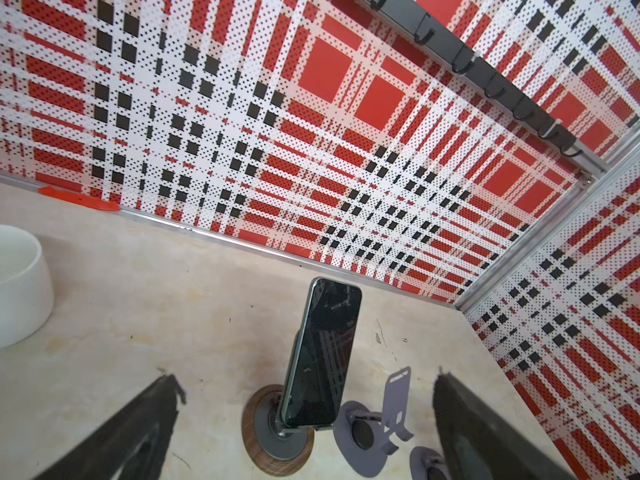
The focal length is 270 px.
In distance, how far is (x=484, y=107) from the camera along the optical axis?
1.764 feet

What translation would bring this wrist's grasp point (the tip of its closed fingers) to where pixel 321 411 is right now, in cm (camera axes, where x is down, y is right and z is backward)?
(12.3, 0.7, -19.6)

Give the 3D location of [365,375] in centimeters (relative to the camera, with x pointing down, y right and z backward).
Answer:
(21.5, 7.5, -46.5)

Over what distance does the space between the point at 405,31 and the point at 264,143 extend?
0.902ft

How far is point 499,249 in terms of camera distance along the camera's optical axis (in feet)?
2.577

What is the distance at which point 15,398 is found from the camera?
9.20 inches

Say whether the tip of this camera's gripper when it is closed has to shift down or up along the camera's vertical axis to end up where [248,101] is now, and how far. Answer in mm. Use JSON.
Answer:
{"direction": "up", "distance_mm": 269}

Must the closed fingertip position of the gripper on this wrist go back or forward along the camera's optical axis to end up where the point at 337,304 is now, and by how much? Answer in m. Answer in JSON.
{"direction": "forward", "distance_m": 0.208}

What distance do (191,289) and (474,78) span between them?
1.840 ft

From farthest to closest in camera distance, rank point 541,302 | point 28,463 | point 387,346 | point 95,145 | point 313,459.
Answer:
point 541,302 > point 387,346 > point 95,145 > point 313,459 > point 28,463

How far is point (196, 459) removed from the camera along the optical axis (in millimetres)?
271

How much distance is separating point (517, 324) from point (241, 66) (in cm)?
86.7

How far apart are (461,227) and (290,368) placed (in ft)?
2.003

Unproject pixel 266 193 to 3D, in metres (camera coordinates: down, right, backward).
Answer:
(-0.092, -0.115, -0.563)

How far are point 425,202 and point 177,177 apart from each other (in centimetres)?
54.7

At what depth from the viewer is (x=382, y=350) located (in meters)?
0.531

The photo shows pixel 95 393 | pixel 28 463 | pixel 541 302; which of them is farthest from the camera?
pixel 541 302

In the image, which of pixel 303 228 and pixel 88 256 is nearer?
pixel 88 256

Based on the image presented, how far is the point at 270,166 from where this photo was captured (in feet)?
1.732

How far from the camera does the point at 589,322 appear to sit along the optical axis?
639mm

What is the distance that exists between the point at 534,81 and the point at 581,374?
23.20 inches

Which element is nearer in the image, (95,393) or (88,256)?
(95,393)

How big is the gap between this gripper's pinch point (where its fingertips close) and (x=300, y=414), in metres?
0.218

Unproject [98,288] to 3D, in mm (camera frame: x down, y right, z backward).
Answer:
(60, -297, -343)

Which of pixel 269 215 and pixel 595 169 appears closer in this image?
pixel 269 215

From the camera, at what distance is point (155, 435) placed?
80 millimetres

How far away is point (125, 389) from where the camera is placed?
28.1 cm
